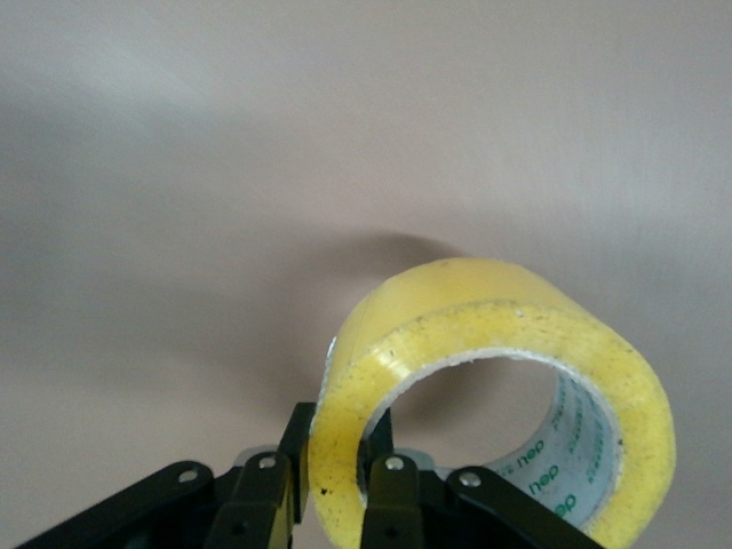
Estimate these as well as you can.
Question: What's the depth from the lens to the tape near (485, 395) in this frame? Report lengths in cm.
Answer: 23.3 centimetres

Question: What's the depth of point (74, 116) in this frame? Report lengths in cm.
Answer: 20.0 centimetres

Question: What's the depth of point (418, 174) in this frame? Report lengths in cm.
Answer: 20.6 centimetres

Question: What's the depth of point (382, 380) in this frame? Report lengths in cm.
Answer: 12.6 centimetres

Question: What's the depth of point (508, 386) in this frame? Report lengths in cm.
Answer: 23.2 centimetres

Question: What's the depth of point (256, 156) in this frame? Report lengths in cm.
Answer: 20.4 centimetres

